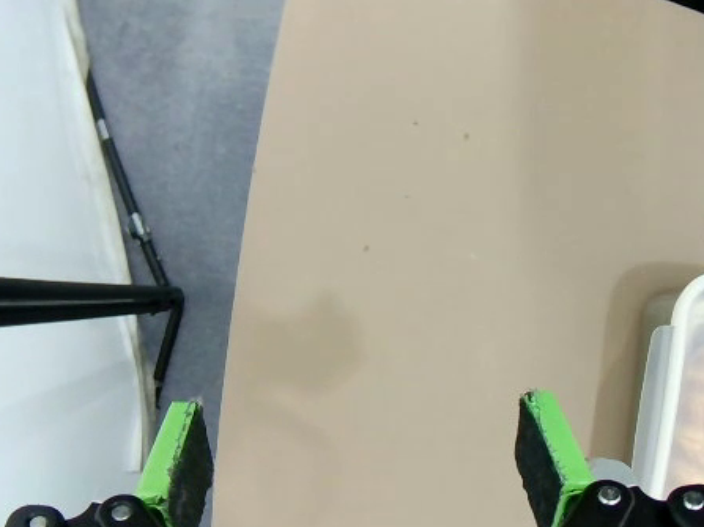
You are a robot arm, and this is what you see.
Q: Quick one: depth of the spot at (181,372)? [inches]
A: 48.6 in
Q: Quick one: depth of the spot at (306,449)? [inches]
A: 13.6 in
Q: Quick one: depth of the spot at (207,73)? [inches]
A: 49.8 in
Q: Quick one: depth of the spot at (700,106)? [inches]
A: 14.0 in
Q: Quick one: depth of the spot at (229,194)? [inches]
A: 49.3 in
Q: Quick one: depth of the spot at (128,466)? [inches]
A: 40.8 in
